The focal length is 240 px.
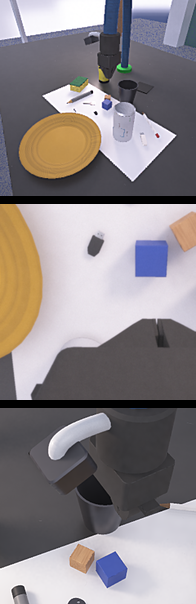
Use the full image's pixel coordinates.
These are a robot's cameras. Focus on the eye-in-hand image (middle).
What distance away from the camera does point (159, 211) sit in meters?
0.235

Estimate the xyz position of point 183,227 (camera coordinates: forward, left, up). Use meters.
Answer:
(0.213, -0.079, 0.068)

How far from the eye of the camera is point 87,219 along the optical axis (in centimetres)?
25.2

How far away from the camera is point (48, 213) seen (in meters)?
0.257

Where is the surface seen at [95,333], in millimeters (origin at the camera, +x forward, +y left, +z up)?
(305, 2, -40)

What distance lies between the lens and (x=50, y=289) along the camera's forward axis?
0.957 feet

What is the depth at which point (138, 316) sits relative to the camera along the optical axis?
286 millimetres

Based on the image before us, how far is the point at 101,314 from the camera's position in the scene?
29.3 centimetres

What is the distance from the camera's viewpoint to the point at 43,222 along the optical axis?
0.858 feet

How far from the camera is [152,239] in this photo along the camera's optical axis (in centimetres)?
24.7

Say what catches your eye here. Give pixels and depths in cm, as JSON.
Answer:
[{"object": "block", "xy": [151, 258], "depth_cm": 22.5}, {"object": "plug", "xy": [96, 243], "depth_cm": 25.4}]
